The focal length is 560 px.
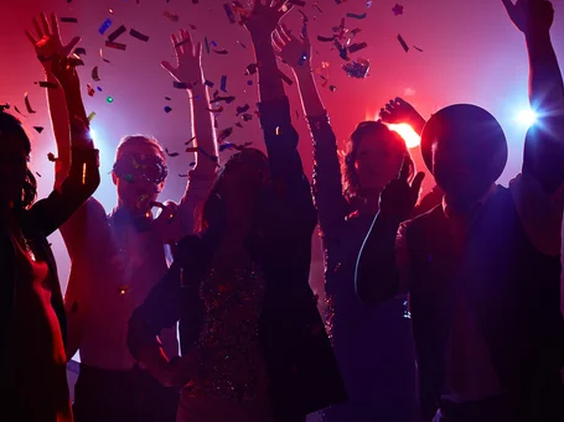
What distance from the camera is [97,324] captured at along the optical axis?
259 cm

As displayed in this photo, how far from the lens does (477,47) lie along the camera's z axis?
17.5 feet

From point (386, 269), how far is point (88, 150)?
4.08ft

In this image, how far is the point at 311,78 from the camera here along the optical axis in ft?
9.43

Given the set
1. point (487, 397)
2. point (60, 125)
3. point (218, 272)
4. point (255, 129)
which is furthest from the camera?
point (255, 129)

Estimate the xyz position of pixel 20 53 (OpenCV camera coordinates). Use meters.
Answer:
(-2.39, -1.44, 5.04)

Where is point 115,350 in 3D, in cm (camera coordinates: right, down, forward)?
(-76, 64, 254)

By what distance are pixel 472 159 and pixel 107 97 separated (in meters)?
4.69

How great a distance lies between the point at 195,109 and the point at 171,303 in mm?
1661

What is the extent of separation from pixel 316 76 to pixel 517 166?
2.19m

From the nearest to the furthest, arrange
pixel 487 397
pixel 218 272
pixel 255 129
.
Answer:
pixel 487 397 < pixel 218 272 < pixel 255 129

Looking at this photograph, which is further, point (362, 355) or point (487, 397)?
point (362, 355)

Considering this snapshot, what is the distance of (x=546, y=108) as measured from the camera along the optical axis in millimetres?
1590

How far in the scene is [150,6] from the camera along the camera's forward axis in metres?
5.13

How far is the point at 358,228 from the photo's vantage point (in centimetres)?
270

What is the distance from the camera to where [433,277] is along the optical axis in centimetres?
177

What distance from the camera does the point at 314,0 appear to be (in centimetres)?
518

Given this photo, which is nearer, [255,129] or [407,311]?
[407,311]

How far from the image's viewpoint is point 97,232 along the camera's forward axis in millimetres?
2730

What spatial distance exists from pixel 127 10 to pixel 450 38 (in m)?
3.07

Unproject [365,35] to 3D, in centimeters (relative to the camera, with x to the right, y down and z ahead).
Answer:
(81, -172, 548)

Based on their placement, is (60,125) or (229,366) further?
(60,125)

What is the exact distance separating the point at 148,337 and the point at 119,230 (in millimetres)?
1020
